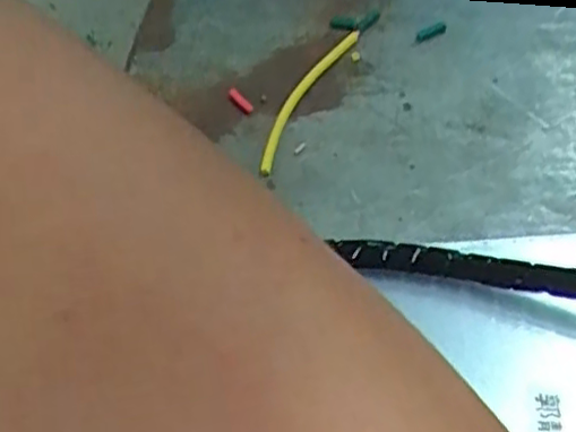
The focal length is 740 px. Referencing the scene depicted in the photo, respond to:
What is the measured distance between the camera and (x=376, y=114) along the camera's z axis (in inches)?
12.15

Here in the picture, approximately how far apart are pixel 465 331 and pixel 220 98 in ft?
0.50

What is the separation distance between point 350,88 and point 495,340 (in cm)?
12.9

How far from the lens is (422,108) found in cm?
30.8

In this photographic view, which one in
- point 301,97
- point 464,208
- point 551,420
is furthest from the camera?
point 301,97

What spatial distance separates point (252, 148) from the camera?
1.032ft

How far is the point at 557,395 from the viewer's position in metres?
0.23

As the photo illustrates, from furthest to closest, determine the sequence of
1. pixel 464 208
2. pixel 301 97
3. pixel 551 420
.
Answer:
pixel 301 97, pixel 464 208, pixel 551 420

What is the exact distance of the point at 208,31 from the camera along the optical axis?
0.36 m

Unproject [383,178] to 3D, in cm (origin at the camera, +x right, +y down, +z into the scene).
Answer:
(3.8, -1.5, 29.4)

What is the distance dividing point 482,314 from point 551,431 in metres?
0.04

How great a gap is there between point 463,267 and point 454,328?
0.067 feet

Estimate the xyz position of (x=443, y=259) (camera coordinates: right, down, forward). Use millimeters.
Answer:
(53, 15, 253)

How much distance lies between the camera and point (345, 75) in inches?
12.64

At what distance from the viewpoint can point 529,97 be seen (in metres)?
0.31

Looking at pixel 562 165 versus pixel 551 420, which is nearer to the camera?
pixel 551 420

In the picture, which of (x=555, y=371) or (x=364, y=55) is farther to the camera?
(x=364, y=55)

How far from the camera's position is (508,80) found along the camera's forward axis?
12.27 inches

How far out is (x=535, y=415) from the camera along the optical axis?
0.763 ft

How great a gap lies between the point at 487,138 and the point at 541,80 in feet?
0.12

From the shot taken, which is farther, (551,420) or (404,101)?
(404,101)

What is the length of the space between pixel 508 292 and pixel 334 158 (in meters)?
0.09

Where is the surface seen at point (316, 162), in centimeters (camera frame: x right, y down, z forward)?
(1.2, -2.2, 30.3)
